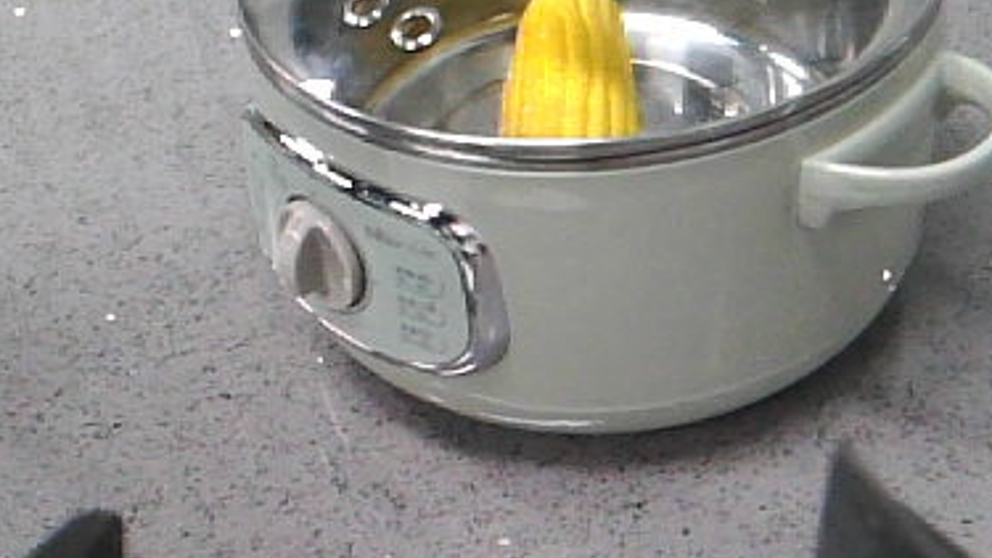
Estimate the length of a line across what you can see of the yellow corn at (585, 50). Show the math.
Actual span ≈ 4.3 cm
Opposite edges: (514, 50), (630, 50)
Apparent span = 630 − 514 = 116 px
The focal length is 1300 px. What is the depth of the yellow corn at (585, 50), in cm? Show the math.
Depth = focal length × actual span ÷ apparent span = 1300 × 4.3 ÷ 116 = 48.2 cm
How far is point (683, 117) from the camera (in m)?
0.50
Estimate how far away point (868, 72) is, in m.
0.38
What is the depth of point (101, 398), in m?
0.50
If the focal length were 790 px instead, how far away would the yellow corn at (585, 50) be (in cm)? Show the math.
Depth = focal length × actual span ÷ apparent span = 790 × 4.3 ÷ 116 = 29.3 cm
